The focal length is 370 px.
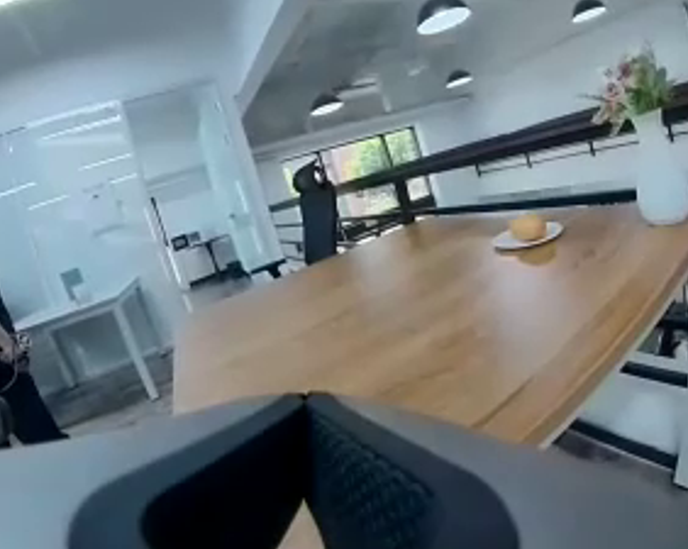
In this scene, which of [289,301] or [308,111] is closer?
[289,301]

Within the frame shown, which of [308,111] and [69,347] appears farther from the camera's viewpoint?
[308,111]

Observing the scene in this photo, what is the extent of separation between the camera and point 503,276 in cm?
65.5

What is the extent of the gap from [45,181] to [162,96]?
1.425m

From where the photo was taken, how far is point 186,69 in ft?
10.114

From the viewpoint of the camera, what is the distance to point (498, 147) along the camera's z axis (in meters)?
1.113

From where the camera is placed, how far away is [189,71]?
10.148ft

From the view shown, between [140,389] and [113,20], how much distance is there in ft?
11.451

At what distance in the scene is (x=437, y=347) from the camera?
1.684 ft

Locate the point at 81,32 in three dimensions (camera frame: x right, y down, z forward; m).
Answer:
(-2.537, -2.286, 2.554)

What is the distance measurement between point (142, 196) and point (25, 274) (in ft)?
4.420

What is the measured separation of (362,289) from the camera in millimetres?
865

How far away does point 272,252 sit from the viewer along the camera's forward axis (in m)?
3.629

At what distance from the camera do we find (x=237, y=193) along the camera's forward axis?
12.307 feet

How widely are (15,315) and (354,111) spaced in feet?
18.545

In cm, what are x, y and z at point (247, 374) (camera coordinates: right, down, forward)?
(-15.9, 17.1, 60.3)

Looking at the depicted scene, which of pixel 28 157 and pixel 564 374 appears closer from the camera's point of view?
pixel 564 374

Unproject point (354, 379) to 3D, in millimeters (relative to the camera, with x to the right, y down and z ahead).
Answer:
(16, 142, 500)

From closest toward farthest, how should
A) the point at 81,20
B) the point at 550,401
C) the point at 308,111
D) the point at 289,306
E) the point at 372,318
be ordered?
the point at 550,401 < the point at 372,318 < the point at 289,306 < the point at 81,20 < the point at 308,111

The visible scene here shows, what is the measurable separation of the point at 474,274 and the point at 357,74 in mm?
6154

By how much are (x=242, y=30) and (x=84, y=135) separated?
182.0cm

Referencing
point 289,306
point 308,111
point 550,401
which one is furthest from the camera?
point 308,111

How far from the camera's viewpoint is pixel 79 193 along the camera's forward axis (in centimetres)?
285.1
